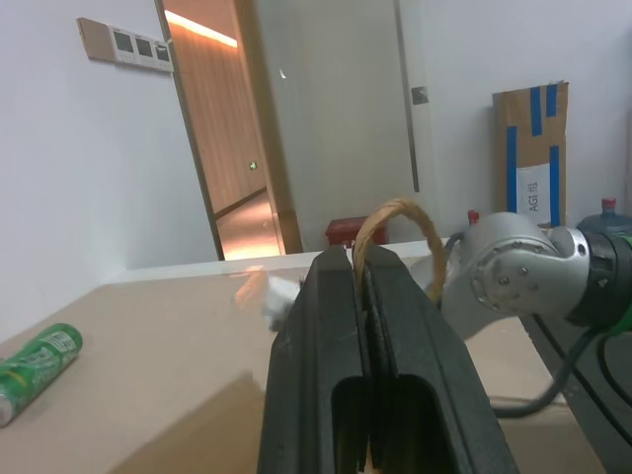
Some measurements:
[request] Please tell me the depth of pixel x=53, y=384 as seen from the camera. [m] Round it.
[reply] Roughly 0.49 meters from the viewpoint.
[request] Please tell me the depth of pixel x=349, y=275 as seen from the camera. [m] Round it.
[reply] Roughly 0.08 meters from the viewpoint.
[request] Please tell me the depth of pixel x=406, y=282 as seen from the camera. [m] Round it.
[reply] Roughly 0.07 meters from the viewpoint.
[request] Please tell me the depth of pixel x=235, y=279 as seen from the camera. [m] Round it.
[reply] Roughly 0.76 meters from the viewpoint.
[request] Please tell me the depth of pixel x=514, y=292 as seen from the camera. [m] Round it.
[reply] Roughly 0.23 meters from the viewpoint.
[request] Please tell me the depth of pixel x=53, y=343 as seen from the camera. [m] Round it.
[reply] Roughly 0.50 meters from the viewpoint.
